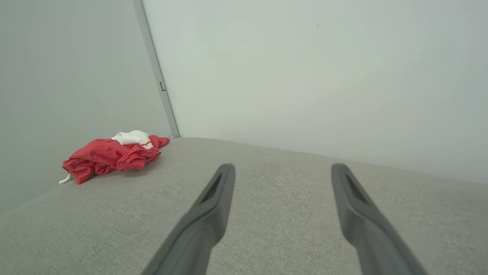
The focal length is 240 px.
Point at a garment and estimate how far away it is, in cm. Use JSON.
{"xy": [103, 157], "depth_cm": 46.5}
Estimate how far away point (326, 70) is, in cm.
61.8
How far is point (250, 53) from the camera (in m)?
0.716
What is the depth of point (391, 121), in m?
0.581
